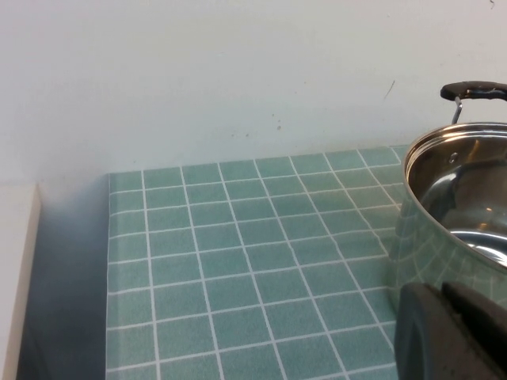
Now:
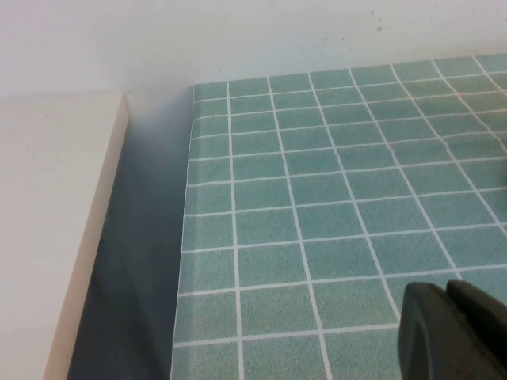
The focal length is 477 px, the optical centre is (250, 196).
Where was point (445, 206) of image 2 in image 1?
[336, 307]
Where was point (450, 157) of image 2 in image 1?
[339, 257]
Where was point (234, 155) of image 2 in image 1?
[152, 257]
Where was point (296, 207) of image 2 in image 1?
[212, 314]
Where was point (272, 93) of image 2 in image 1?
[185, 184]
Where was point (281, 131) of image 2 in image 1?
[195, 228]
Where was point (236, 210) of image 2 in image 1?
[156, 320]
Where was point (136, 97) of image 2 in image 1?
[50, 186]
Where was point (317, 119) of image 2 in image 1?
[227, 215]
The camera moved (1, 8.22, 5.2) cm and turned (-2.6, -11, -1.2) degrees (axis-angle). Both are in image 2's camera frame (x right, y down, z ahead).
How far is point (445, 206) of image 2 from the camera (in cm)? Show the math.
Match in image 1: (336, 307)
Lens distortion: small
With the camera's turn undone = (336, 307) rotated by (2.6, 11, 1.2) degrees = (432, 293)
Disparity in y = 293 - 206 = 87 px
Pixels from centre = 293 - 196 = 97 px
Depth = (focal length * move down - pixels from centre * move ahead) / disparity = (477 * 8.22 - 97 * 5.2) / 87 = (3920.94 - 504.4) / 87 = 3416.54 / 87 = 39.3 cm
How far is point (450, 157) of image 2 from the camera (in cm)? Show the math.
Match in image 1: (339, 257)
Lens distortion: small
With the camera's turn undone = (339, 257) rotated by (2.6, 11, 1.2) degrees = (437, 241)
Disparity in y = 241 - 157 = 84 px
Pixels from centre = 241 - 196 = 45 px
Depth = (focal length * move down - pixels from centre * move ahead) / disparity = (477 * 8.22 - 45 * 5.2) / 84 = (3920.94 - 234) / 84 = 3686.94 / 84 = 43.9 cm
